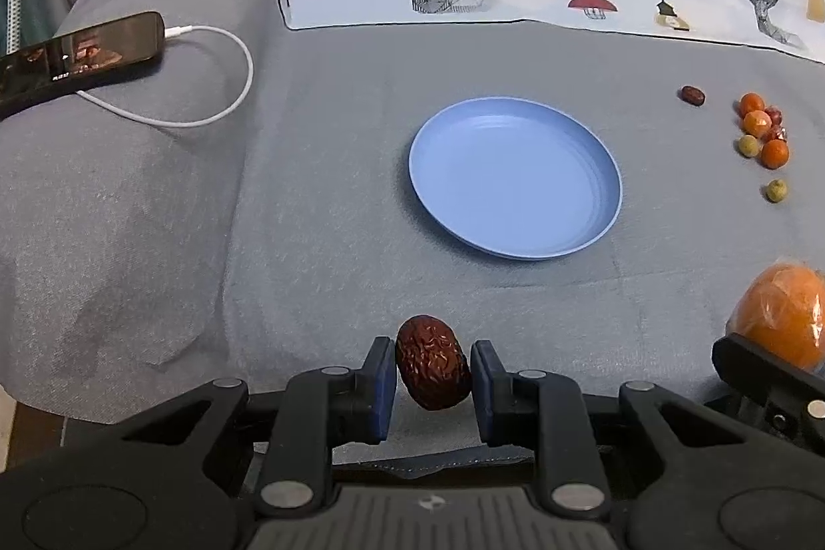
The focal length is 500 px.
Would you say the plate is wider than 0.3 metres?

No.

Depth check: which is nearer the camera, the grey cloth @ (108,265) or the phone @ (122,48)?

The grey cloth.

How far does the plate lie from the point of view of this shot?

About 0.462 metres.

